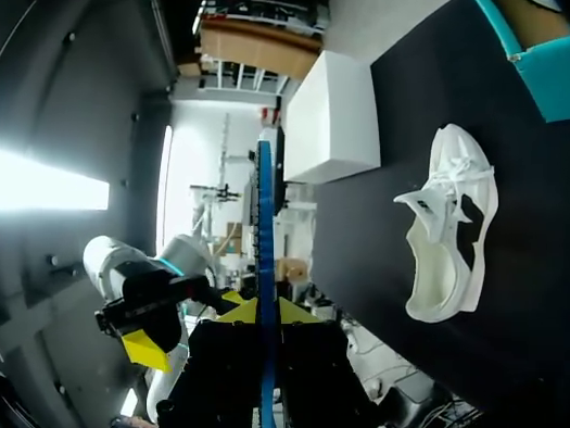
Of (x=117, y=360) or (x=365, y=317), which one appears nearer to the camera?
(x=365, y=317)

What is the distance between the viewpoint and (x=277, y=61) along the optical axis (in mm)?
2925

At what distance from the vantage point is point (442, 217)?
0.746 feet

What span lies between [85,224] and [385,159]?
3.836 m

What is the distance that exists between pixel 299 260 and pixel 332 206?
257.6 centimetres

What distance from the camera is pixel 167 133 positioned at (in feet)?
13.761

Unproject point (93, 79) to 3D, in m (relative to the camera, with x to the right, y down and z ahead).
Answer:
(-2.755, -2.012, 2.046)

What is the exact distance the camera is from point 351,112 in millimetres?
487

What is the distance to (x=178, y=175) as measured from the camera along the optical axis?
14.177 feet

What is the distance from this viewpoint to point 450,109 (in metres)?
0.297

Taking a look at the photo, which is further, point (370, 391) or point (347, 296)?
point (370, 391)

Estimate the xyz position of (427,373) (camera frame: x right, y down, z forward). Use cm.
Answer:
(27.1, 29.0, 28.8)

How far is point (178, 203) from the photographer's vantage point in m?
4.333

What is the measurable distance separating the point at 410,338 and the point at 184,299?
0.415 meters

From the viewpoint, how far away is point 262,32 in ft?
8.018

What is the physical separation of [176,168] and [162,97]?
5.705 feet

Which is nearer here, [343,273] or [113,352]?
[343,273]

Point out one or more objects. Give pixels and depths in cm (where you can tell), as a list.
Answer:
- teal shoebox [540, 48]
- shoe [447, 233]: 22.6 cm
- insole [265, 233]
